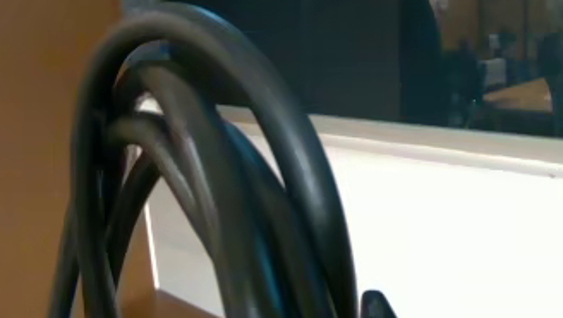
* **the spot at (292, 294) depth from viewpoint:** 7.9 cm
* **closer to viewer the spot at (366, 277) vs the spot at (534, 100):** the spot at (534, 100)
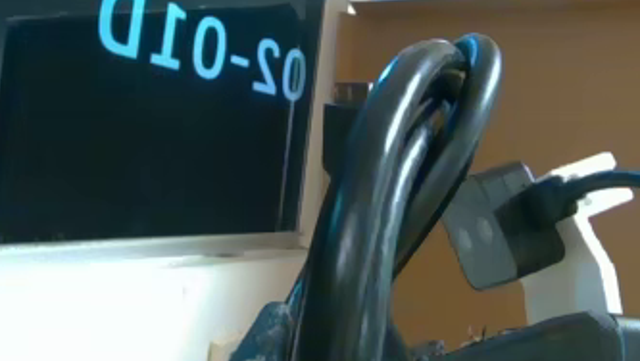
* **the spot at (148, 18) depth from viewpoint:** 77.8 cm
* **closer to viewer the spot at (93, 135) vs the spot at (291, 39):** the spot at (93, 135)
